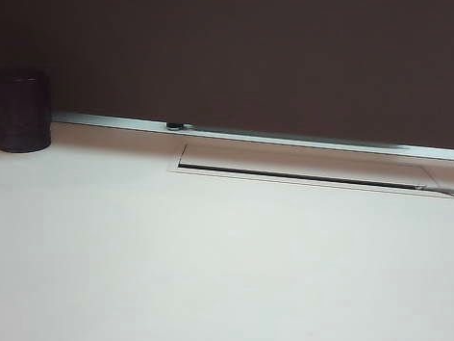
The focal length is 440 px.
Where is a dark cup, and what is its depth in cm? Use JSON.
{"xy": [17, 92], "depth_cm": 56.8}
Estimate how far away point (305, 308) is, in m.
0.369
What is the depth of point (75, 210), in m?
0.481
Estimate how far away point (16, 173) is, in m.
0.546
